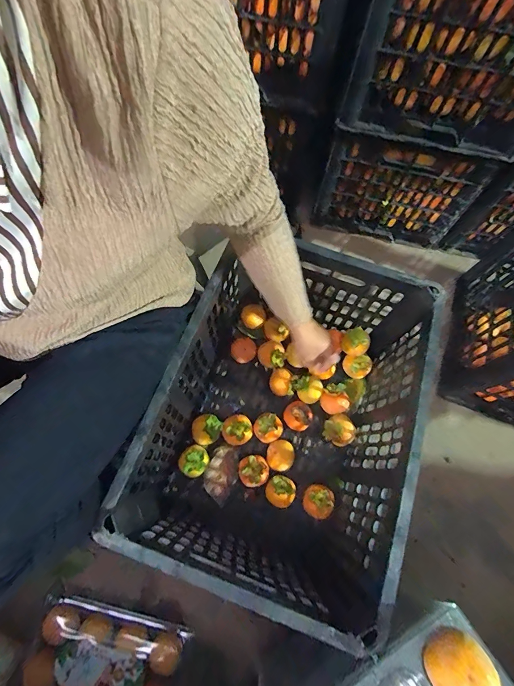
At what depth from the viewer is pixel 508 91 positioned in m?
0.55

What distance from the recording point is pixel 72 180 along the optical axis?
0.683 ft

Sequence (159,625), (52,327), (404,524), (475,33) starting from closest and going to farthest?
(52,327) < (404,524) < (475,33) < (159,625)

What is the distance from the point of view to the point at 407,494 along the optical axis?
40.9 cm

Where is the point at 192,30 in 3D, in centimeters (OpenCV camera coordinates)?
(-3.3, -16.1, 17.1)

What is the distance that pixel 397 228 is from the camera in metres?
0.87

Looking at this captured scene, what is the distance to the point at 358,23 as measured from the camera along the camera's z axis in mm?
508

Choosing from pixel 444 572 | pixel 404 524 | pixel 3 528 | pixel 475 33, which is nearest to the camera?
pixel 3 528

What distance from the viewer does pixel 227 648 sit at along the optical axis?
0.55 meters

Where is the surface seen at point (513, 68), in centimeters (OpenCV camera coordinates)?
(40.0, -42.9, 51.9)

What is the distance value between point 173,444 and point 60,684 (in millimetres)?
380

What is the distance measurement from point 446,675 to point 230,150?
0.50 meters

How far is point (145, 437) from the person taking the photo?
0.43 meters

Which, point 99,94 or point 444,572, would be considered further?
point 444,572

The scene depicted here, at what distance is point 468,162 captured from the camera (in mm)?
663

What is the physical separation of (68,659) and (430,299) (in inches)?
31.26

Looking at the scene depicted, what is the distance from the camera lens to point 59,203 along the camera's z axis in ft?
0.70

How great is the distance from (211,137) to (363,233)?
30.64 inches

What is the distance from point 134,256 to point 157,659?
639 millimetres

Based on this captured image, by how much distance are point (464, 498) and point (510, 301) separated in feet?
1.50

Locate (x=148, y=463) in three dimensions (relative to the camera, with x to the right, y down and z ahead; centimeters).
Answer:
(-15.6, 17.3, 47.6)

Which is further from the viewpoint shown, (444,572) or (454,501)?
(454,501)
